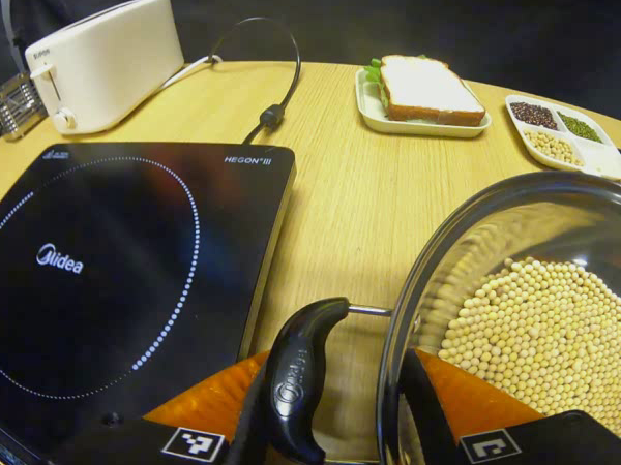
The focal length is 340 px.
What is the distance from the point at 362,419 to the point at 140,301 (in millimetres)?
136

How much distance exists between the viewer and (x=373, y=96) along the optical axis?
0.35 metres

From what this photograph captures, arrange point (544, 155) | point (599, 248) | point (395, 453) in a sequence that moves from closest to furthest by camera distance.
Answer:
1. point (395, 453)
2. point (599, 248)
3. point (544, 155)

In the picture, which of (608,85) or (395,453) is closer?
(395,453)

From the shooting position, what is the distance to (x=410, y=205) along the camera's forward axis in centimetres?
24.8

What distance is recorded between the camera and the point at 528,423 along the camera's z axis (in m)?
0.06

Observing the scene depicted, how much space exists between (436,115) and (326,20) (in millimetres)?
315

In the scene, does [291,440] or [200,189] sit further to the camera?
[200,189]

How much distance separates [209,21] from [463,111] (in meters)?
0.47

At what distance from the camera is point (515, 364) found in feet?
0.48

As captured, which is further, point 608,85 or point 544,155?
point 608,85

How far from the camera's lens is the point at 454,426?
2.97 inches

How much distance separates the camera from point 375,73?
0.35 m

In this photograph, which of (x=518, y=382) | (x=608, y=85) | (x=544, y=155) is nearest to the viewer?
(x=518, y=382)

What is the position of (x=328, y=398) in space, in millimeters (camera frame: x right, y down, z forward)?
(7, 103, 161)

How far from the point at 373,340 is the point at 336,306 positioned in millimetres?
63

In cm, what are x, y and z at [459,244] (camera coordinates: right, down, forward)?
(7.3, 0.7, 15.1)

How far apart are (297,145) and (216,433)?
276mm

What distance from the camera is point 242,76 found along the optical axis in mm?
418

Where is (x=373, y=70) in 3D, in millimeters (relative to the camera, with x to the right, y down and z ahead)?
(71, -224, 354)

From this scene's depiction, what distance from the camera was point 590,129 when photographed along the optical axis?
0.947 feet

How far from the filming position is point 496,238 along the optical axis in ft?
0.57

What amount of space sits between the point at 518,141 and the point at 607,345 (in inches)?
10.28
